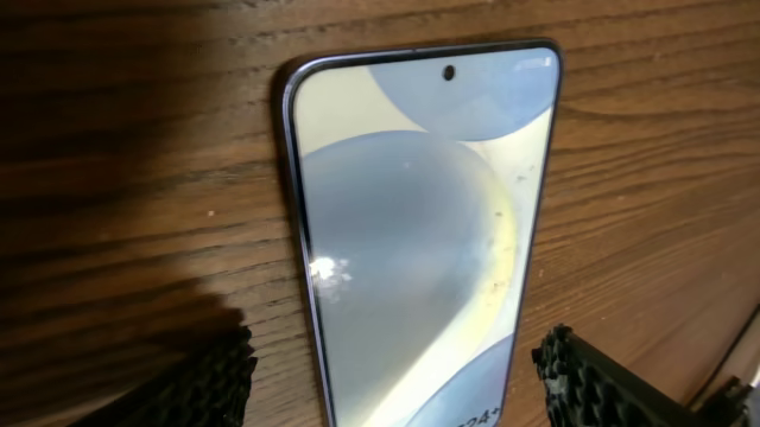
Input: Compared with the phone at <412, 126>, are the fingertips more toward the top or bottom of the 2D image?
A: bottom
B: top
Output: A
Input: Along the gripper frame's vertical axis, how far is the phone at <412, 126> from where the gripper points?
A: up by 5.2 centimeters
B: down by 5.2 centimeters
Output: A
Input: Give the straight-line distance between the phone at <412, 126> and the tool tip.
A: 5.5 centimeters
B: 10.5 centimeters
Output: A
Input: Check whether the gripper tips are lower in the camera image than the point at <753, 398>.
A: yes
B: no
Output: B
